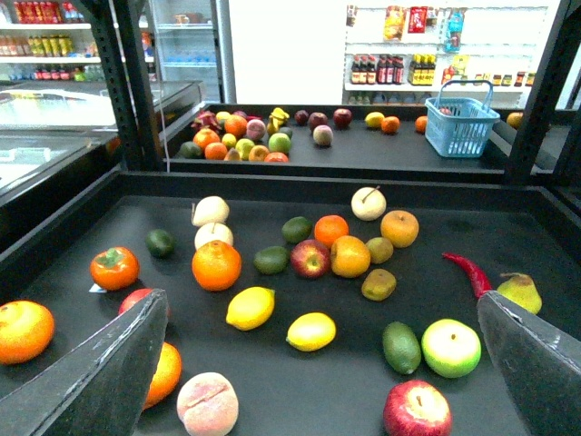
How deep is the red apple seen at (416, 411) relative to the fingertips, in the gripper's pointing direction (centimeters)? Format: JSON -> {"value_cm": 18.7}
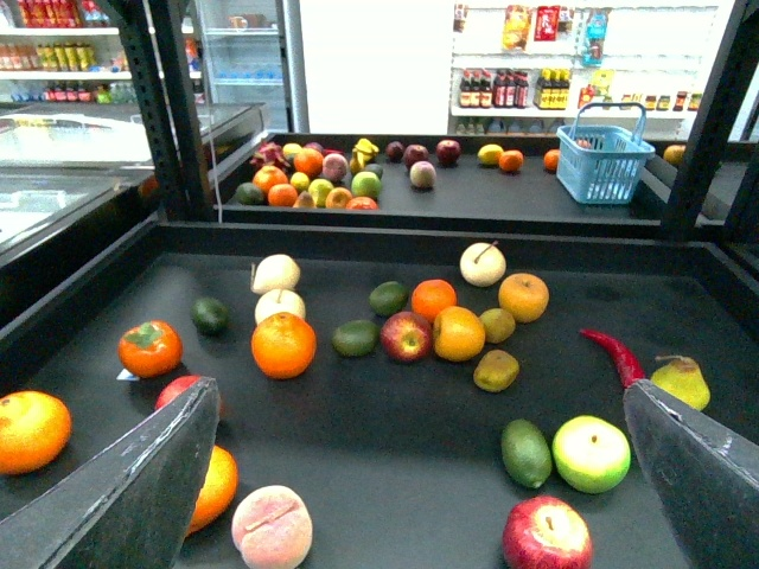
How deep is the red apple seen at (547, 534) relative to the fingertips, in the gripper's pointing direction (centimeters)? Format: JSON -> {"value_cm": 18.9}
